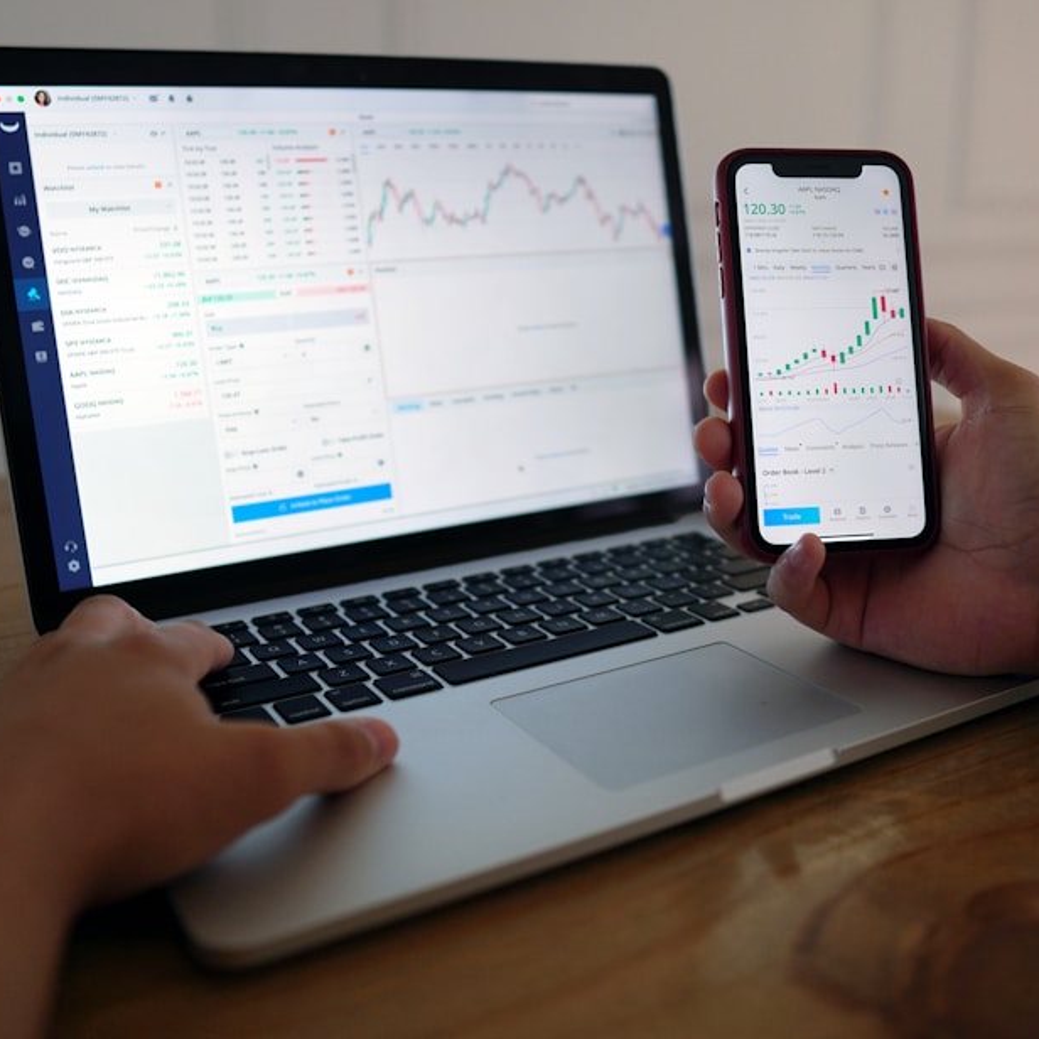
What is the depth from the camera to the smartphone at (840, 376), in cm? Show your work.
Edges: (809, 149), (840, 551)
True size across the line of sight ≈ 22.2 cm
Size in pixels = √((840 − 809)² + (551 − 149)²) = 403 px
Focal length ≈ 1070 px
Depth = focal length × true size ÷ size in pixels = 1070 × 22.2 ÷ 403 = 58.9 cm
